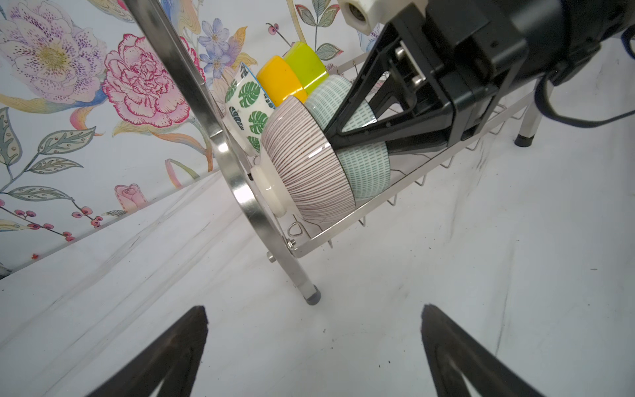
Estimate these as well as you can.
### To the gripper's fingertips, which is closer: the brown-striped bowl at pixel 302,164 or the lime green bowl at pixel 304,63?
brown-striped bowl

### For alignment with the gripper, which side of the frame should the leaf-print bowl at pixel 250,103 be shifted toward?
right

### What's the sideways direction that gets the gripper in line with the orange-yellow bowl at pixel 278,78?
left

